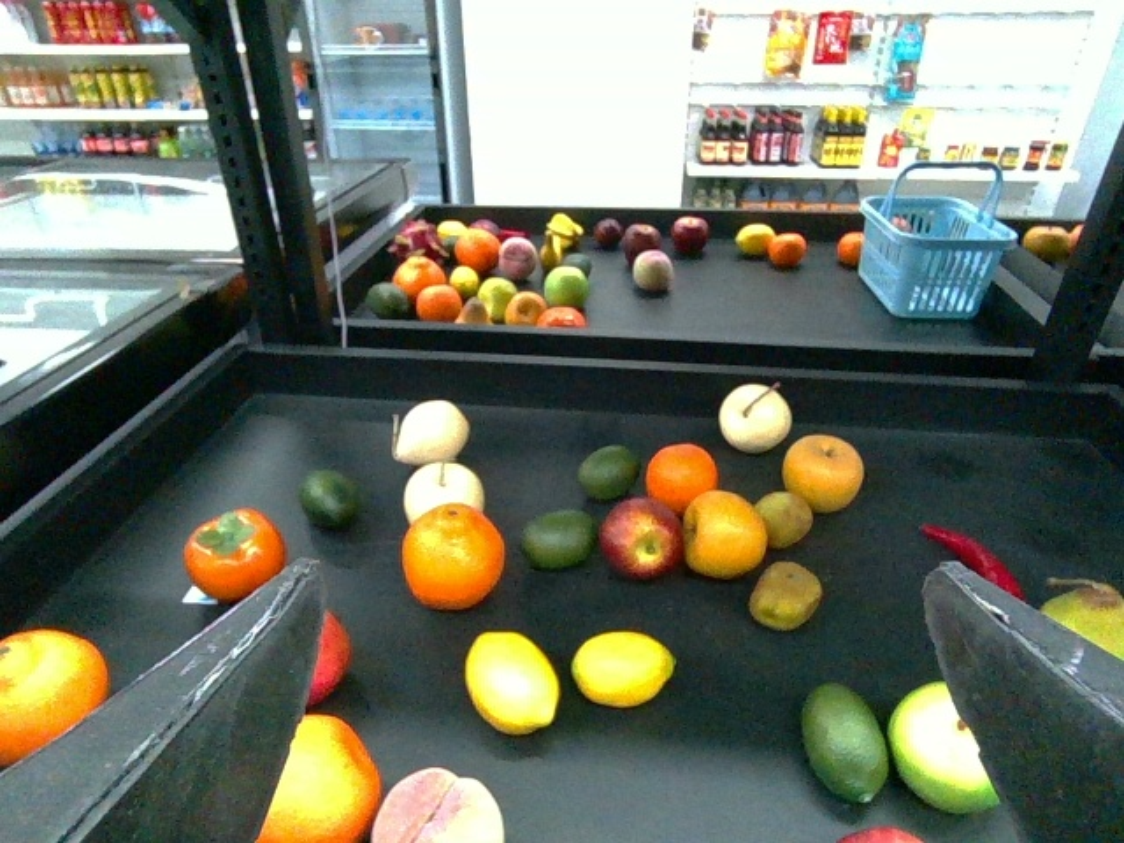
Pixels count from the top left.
**Question:** the red apple how wide
Reply in plain English.
**Answer:** The real-world width of the red apple is close to 8.0 cm.

**Question:** the lemon how wide
Reply in plain English.
**Answer:** The real-world width of the lemon is close to 8.3 cm.

**Question:** Let me check the distance from the blue basket at (931, 257) to the shelf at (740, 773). Reply in plain English.
**Answer:** A straight line from the blue basket to the shelf would be 116.7 cm long.

